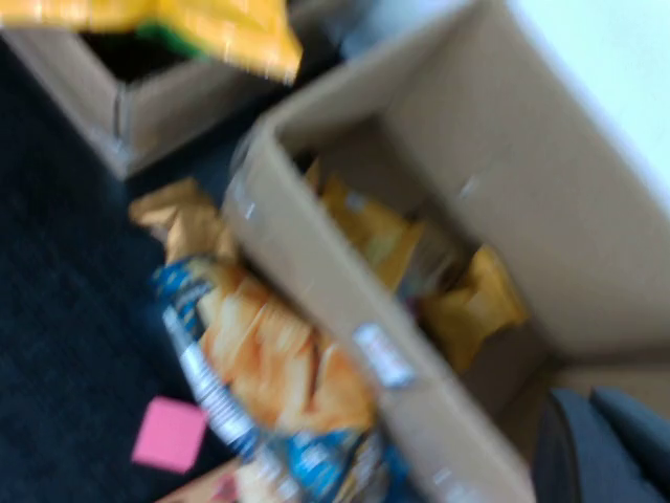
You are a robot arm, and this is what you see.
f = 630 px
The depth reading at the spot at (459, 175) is 20 inches.
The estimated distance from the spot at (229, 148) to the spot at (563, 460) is 17 inches.
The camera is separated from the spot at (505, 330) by 22 inches.
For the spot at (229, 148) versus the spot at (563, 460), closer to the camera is the spot at (563, 460).
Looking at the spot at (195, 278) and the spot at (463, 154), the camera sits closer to the spot at (195, 278).
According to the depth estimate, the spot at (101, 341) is 17 inches from the camera.
